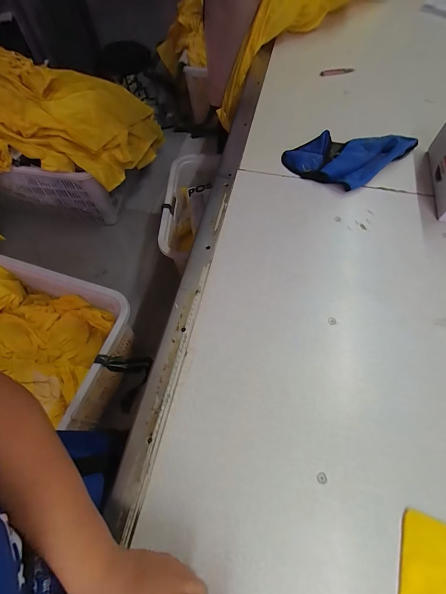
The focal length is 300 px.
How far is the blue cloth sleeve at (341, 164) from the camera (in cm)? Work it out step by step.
Edges: (281, 161), (417, 139)
Real size ≈ 33.5 cm
Size in pixels = √((417 - 281)² + (161 - 139)²) = 138 px
Depth = focal length · real size / size in pixels = 300 · 33.5 / 138 = 72.8 cm
